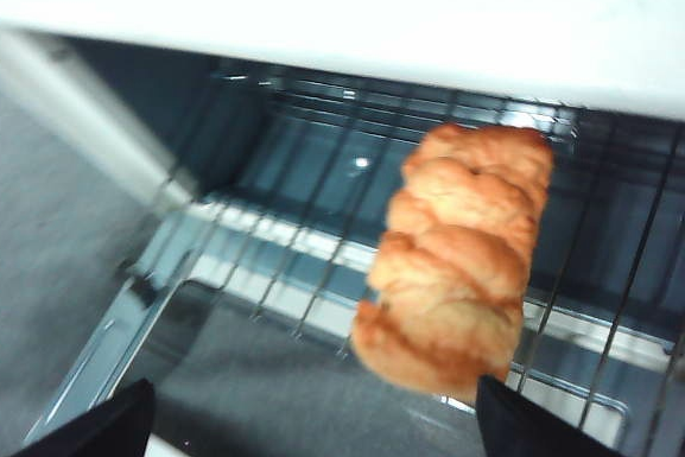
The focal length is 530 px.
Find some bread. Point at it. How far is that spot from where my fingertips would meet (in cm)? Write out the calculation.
Where the fingertips would meet: at (318, 395), depth ≈ 12.3 cm
Bread: at (449, 274), depth ≈ 18.1 cm
Forward = object depth − fingertip depth = 18.1 − 12.3 = 5.8 cm
Right of the fingertips ≈ 4.5 cm
Down from the fingertips ≈ -2.7 cm
Distance = √(forward² + right² + down²) = √(5.8² + 4.5² + (-2.7)²) = 7.8 cm
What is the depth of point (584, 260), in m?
0.276
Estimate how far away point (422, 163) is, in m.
0.207
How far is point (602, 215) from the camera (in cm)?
28.4
